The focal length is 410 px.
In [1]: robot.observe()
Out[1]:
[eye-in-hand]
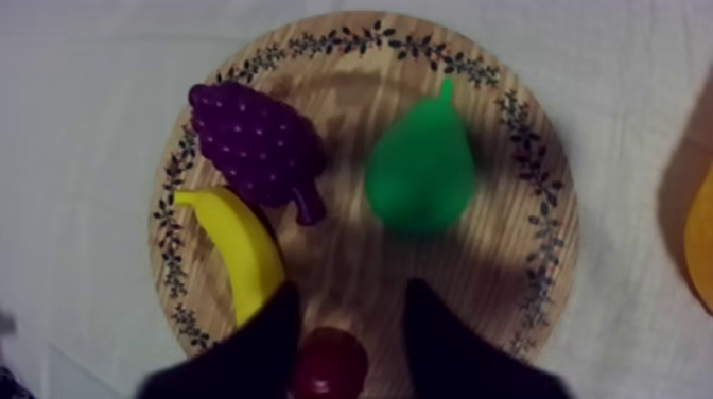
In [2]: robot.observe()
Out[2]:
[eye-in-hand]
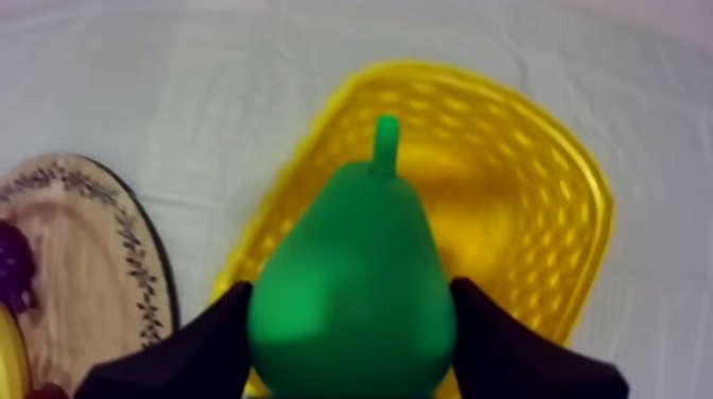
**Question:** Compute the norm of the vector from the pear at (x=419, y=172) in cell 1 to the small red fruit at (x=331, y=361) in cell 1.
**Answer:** 12.0cm

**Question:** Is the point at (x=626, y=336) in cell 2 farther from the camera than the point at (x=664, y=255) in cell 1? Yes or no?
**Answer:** yes

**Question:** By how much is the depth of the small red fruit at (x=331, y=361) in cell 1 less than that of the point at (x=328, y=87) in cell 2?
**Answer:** 10.1cm

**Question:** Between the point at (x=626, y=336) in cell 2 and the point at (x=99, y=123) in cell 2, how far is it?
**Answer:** 51.3cm

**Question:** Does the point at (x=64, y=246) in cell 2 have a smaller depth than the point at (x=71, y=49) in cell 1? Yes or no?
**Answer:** yes

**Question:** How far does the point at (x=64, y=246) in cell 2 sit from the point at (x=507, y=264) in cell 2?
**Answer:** 37.5cm

